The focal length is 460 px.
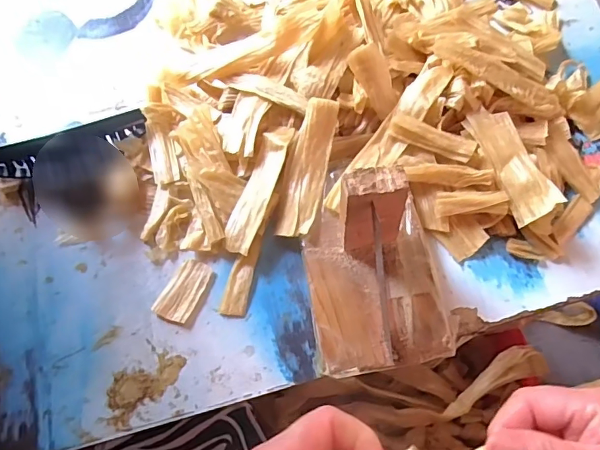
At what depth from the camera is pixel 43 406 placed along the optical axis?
30.5 centimetres

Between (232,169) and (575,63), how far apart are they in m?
0.313

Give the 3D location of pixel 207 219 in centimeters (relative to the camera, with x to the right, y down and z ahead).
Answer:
(-6.8, -0.4, 34.1)

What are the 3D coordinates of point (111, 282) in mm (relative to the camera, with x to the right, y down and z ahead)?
(-139, 43, 341)

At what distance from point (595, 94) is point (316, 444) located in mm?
365

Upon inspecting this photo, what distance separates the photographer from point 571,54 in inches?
16.61

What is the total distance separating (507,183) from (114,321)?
29.9cm

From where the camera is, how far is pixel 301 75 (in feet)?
1.199

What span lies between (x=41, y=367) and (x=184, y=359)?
0.096 meters

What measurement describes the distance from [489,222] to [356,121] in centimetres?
12.8

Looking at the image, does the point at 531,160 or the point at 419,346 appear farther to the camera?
the point at 531,160

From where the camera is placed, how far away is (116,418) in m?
0.301

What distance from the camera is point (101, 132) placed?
36.7 centimetres

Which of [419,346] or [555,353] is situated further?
[555,353]

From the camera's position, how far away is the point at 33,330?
32.4 cm

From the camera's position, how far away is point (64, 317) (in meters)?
0.328

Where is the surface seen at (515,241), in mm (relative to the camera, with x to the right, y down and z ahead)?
(161, 12, 346)

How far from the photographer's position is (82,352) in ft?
1.048

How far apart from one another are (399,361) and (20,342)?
25.9cm

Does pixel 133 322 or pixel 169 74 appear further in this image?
pixel 169 74

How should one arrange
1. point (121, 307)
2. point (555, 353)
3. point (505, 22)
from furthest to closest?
point (555, 353) → point (505, 22) → point (121, 307)

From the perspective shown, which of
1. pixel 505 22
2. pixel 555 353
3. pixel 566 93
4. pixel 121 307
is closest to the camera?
pixel 121 307

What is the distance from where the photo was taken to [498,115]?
1.162ft
